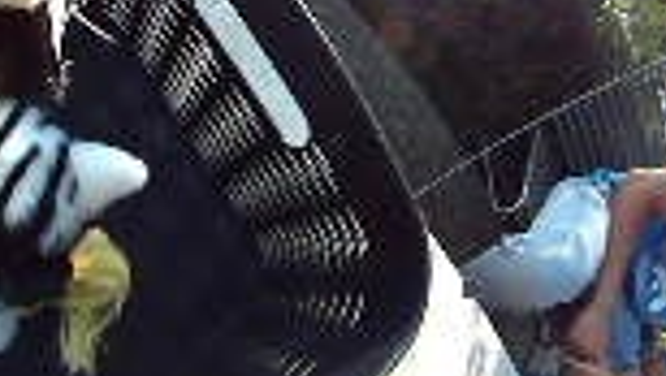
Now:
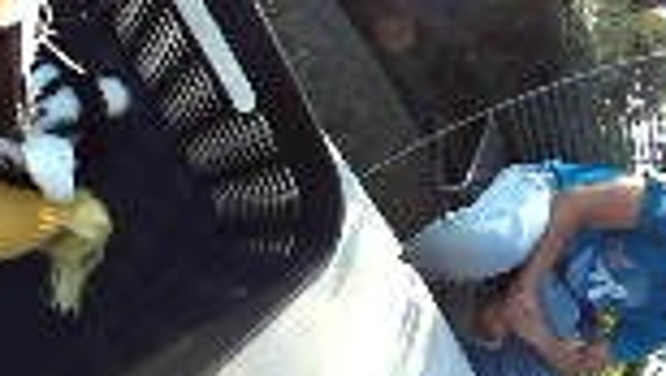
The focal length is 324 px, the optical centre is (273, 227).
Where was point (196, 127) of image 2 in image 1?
[236, 164]
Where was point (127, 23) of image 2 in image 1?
[152, 50]
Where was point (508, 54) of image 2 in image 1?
[547, 62]
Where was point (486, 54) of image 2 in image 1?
[524, 64]
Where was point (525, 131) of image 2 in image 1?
[570, 139]
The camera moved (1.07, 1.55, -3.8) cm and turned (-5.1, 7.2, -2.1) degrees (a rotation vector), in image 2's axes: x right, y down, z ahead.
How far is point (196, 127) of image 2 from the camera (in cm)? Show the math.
Match in image 1: (236, 164)
Lens distortion: small
Without the rotation = (236, 164) rotated by (5.1, -7.2, 2.1) degrees = (196, 129)
Parallax in y = 129 − 127 = 2 px, too small to triangulate
Depth by eye ≈ 24.0 cm
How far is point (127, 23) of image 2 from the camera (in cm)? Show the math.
Match in image 1: (152, 50)
Lens distortion: too large to triangulate
Depth by eye ≈ 21.7 cm
